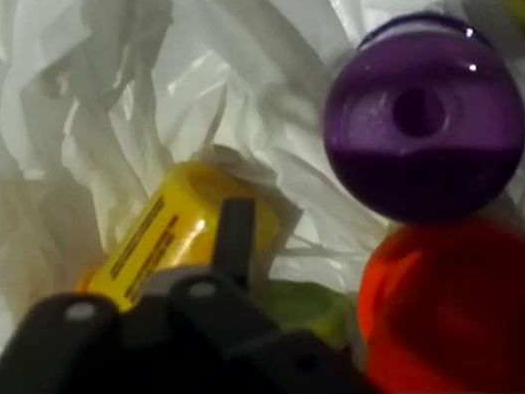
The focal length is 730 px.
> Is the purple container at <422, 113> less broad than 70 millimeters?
yes
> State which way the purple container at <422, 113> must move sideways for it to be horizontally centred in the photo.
left
